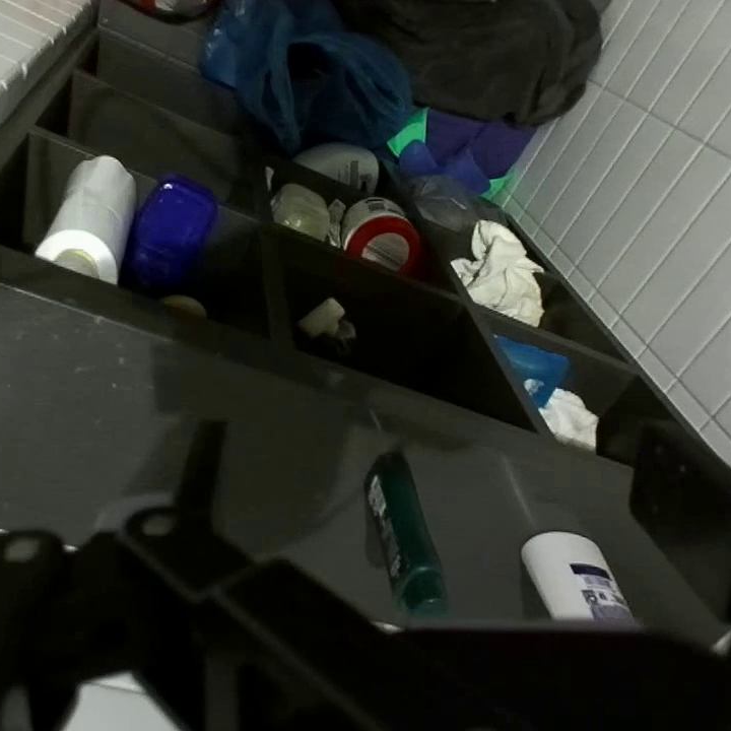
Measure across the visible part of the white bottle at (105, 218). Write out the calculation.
Actual span ≈ 5.6 cm
Endpoints: (63, 202), (129, 228)
Span in pixels = sqrt((129 - 63)^2 + (228 - 202)^2) = 71 px
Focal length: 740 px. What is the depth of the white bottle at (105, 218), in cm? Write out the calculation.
Depth = focal length * actual span / span in pixels = 740 * 5.6 / 71 = 58.4 cm
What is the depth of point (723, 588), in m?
0.13
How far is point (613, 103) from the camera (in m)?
1.19
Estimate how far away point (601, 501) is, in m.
0.62
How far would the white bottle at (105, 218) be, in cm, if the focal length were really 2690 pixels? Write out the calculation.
Depth = focal length * actual span / span in pixels = 2690 * 5.6 / 71 = 212.2 cm
